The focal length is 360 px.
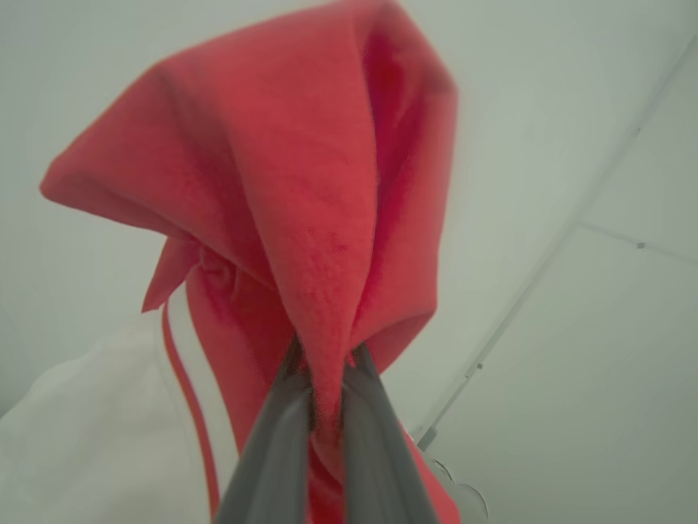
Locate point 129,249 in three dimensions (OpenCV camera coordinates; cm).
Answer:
(-33.0, -2.0, 50.9)

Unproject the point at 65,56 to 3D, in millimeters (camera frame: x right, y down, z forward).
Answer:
(-315, -230, 378)

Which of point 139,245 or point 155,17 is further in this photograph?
point 139,245

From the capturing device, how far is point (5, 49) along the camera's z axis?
0.348m

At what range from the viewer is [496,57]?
2.189 ft

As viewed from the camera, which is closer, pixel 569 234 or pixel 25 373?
pixel 25 373

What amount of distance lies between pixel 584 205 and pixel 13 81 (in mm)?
1216

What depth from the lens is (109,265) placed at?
1.648ft

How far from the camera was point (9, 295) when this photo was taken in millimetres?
447

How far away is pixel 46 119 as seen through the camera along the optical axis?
393mm

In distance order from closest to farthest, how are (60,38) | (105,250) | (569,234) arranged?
1. (60,38)
2. (105,250)
3. (569,234)

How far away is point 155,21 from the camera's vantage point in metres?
0.410

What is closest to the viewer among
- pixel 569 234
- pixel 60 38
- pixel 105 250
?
pixel 60 38

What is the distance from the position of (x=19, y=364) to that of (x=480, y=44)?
913mm

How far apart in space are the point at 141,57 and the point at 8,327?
420 mm

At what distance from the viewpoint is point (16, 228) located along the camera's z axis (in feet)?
1.375

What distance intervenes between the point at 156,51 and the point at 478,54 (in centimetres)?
51.2

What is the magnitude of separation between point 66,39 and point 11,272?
304mm

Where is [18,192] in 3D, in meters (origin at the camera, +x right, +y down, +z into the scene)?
(-0.408, -0.088, 0.405)

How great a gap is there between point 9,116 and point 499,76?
0.745 m

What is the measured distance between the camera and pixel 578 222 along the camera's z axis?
3.399 feet

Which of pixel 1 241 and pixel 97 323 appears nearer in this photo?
pixel 1 241

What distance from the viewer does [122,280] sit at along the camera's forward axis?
1.712 ft
